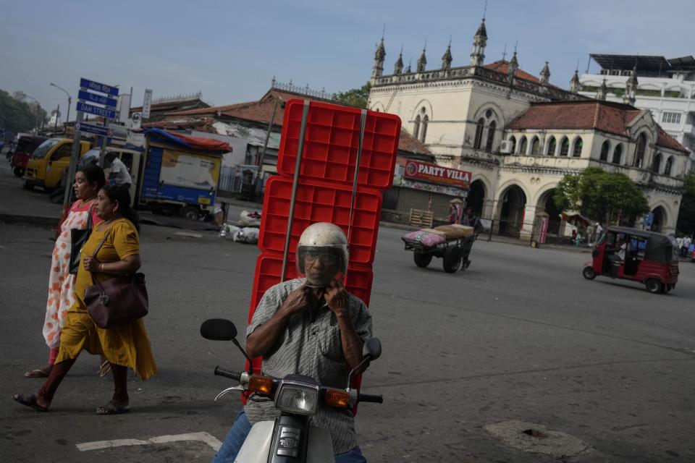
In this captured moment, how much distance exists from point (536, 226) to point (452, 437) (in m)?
47.8

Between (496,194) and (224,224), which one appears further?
(496,194)

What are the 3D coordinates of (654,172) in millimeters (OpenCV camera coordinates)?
(23674, -4545, 56938)

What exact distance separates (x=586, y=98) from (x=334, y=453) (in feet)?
218

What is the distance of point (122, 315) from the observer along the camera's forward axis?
503 centimetres

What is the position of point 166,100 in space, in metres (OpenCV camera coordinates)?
(-18.39, -13.38, 75.25)

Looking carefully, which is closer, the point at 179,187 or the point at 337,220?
the point at 337,220

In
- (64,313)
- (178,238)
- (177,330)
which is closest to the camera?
(64,313)

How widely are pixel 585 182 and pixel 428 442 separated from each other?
1779 inches

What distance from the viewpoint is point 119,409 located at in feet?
16.9

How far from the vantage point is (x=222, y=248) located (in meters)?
17.0

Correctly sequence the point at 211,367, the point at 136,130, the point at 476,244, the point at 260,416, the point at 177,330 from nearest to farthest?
the point at 260,416
the point at 211,367
the point at 177,330
the point at 136,130
the point at 476,244

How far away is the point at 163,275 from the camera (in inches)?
453

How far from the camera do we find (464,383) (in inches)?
283

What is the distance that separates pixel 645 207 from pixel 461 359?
46.1 m

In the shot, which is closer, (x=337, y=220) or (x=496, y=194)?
(x=337, y=220)

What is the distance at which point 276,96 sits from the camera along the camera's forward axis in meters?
54.5

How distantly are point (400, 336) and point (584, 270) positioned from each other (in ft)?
48.4

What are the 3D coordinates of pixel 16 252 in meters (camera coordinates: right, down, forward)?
(-5.39, 0.35, 12.02)

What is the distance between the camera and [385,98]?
64.6 meters

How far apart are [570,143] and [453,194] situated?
978 centimetres

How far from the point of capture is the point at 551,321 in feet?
39.0

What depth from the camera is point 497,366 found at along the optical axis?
8094 millimetres
